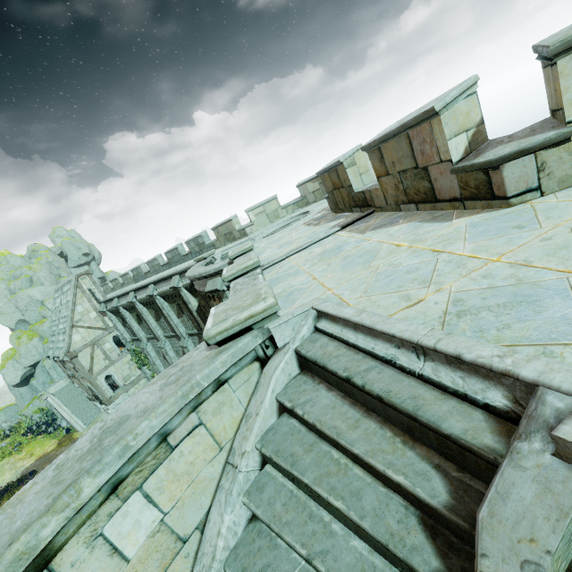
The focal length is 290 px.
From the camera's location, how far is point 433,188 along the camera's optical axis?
14.9 ft

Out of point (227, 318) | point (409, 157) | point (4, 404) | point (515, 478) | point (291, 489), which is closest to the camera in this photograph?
point (515, 478)

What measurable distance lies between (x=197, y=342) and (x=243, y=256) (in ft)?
45.6

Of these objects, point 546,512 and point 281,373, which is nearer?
point 546,512

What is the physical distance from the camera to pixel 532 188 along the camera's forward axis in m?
3.30

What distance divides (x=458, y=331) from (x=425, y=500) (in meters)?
1.04

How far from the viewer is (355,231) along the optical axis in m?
6.06

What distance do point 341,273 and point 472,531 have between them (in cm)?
299

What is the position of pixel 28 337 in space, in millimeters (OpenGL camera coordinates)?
(-31865, -6351, -35344)

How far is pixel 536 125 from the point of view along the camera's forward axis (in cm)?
337

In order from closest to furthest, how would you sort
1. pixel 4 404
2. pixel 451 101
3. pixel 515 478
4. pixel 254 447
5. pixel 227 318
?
1. pixel 515 478
2. pixel 254 447
3. pixel 227 318
4. pixel 451 101
5. pixel 4 404

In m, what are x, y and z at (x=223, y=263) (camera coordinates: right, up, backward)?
(-2.24, 0.82, -10.30)

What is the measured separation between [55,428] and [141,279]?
19.5 metres

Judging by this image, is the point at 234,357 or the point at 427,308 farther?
the point at 234,357

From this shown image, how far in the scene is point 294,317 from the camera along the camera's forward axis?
10.8ft

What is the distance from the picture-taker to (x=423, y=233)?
402 centimetres

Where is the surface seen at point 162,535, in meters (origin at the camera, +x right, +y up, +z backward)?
(-1.14, -2.31, -2.64)

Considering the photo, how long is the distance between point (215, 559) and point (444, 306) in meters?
2.95

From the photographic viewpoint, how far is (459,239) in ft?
10.8

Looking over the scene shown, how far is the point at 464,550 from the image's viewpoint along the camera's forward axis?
5.01ft

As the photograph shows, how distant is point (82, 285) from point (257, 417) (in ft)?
101

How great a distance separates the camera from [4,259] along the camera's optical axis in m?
41.9

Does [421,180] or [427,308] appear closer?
[427,308]
